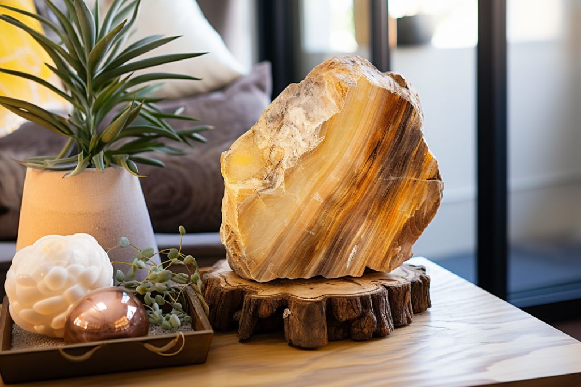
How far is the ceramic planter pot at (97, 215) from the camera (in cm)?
94.9
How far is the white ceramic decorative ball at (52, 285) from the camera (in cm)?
77.1
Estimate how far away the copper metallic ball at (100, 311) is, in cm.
73.5
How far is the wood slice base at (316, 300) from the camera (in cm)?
83.1
